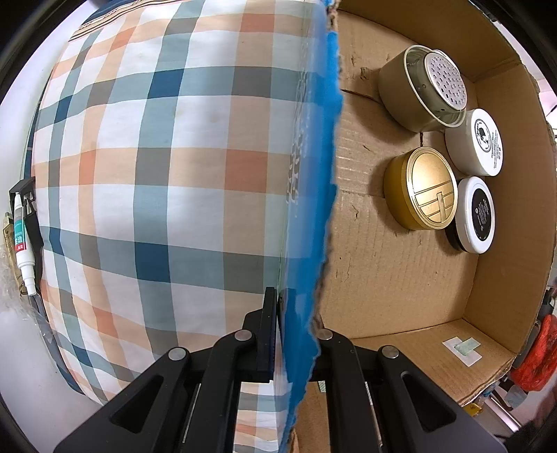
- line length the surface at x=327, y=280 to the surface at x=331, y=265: 12 mm
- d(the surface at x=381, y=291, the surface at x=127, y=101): 277 mm
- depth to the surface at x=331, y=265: 156 mm
